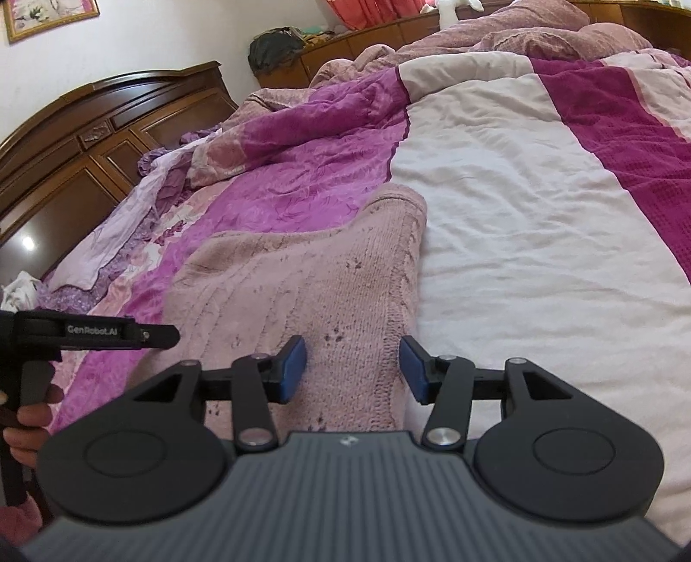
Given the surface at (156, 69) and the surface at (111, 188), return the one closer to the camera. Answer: surface at (111, 188)
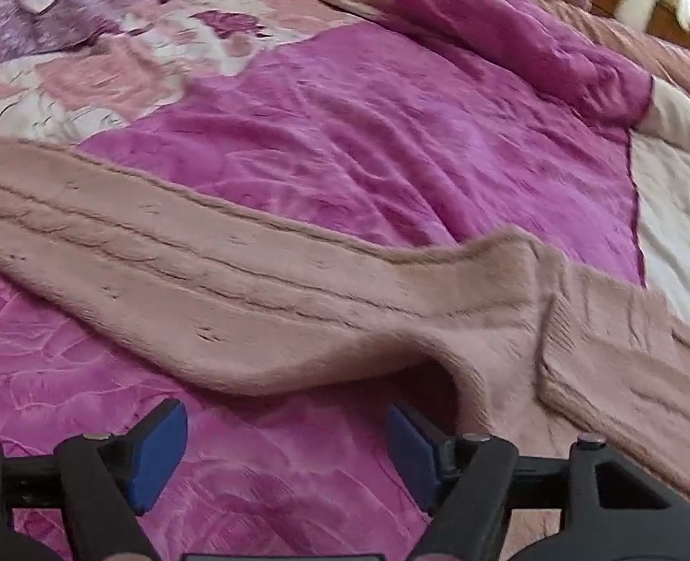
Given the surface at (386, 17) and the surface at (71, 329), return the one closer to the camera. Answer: surface at (71, 329)
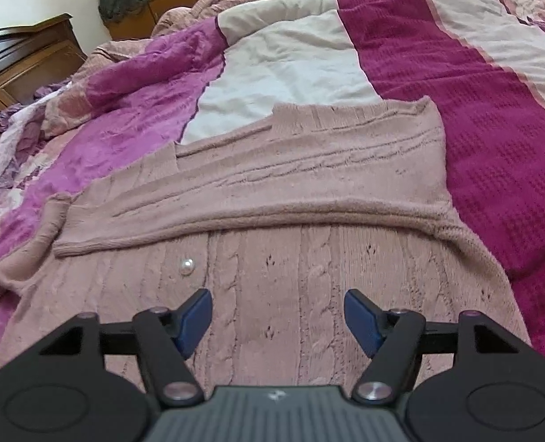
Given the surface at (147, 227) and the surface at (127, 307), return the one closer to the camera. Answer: surface at (127, 307)
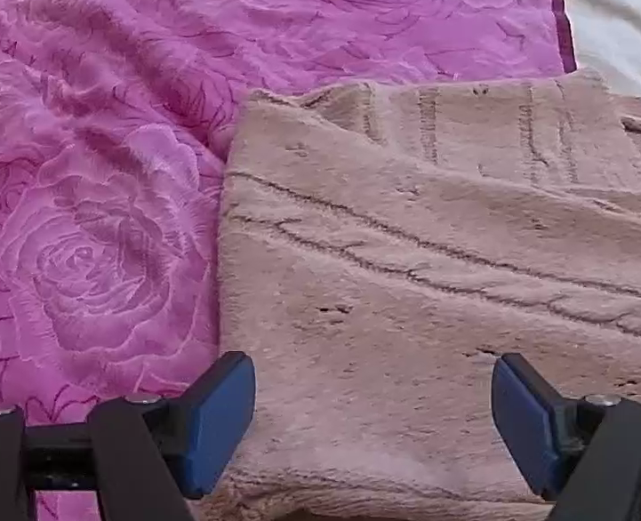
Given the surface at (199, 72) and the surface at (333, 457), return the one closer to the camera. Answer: surface at (333, 457)
